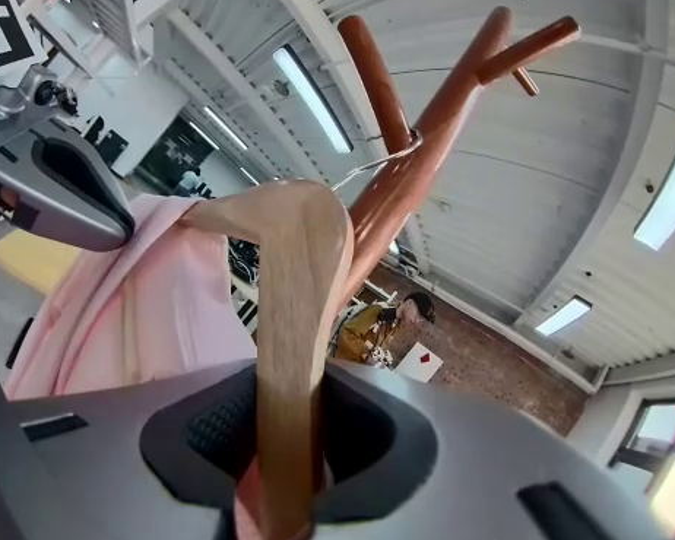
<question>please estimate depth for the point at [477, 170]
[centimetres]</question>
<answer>about 178.6 cm</answer>
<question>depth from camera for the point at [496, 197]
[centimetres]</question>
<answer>about 191.8 cm</answer>
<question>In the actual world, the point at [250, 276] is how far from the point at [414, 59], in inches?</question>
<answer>about 100.8 in</answer>
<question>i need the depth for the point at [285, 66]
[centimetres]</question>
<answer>about 135.6 cm</answer>
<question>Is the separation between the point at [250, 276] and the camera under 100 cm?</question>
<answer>no</answer>
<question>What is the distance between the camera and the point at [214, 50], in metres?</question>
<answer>about 1.795 m</answer>
